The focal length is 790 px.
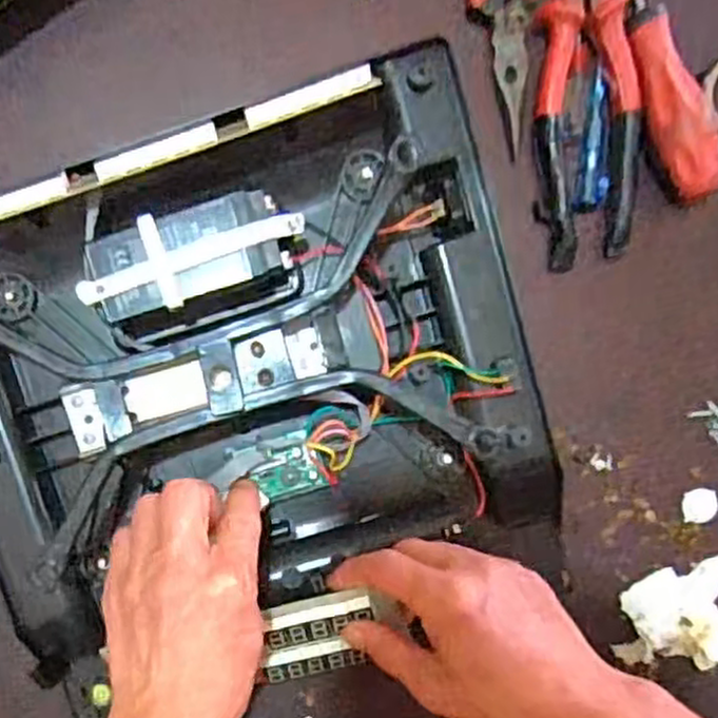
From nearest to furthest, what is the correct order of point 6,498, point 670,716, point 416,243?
point 670,716 < point 6,498 < point 416,243

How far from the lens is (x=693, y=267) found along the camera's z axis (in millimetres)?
537

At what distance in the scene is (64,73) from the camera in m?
0.513

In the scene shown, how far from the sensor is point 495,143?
0.524m

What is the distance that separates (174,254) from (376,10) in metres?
0.204

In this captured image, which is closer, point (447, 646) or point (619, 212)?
point (447, 646)

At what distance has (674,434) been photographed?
52.0 centimetres

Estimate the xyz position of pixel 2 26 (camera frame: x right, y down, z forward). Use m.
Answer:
(-0.219, -0.196, 0.503)

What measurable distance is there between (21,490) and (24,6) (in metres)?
0.291

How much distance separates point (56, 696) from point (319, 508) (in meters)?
0.213

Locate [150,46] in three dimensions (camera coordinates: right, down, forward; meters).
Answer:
(-0.134, -0.187, 0.526)

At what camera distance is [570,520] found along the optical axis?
513mm

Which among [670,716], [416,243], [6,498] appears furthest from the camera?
[416,243]

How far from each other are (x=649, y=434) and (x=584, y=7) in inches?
9.65

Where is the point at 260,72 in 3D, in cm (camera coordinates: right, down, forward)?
(-6.6, -17.1, 53.4)

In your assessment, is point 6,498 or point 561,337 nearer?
point 6,498

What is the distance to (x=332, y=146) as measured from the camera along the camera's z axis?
489mm

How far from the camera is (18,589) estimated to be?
1.430ft

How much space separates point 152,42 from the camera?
0.527 meters

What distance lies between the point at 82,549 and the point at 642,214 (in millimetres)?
394

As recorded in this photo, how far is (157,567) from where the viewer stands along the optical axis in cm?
36.6

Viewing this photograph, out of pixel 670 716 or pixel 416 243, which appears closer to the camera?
pixel 670 716

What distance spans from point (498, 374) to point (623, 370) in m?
0.108
